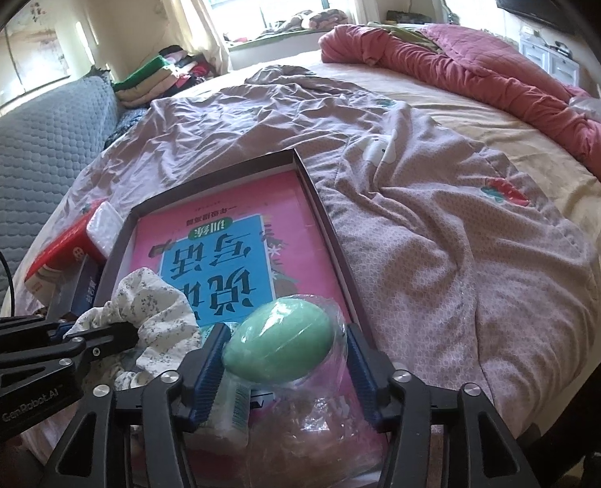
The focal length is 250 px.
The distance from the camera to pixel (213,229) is 0.247 meters.
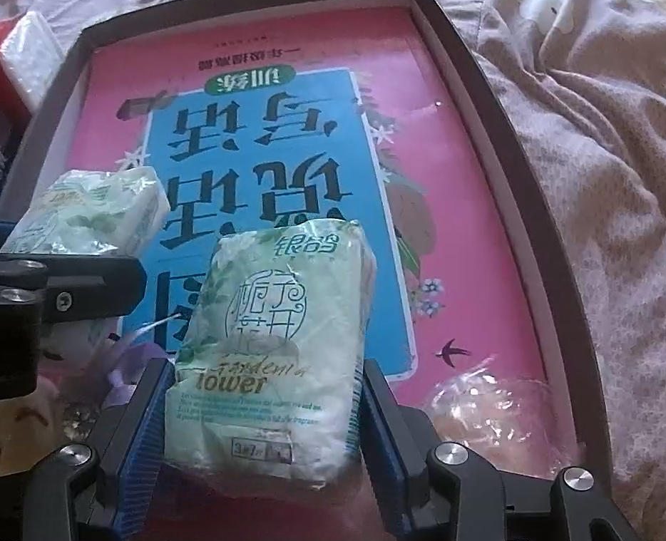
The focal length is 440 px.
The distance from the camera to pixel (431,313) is 0.162 meters.
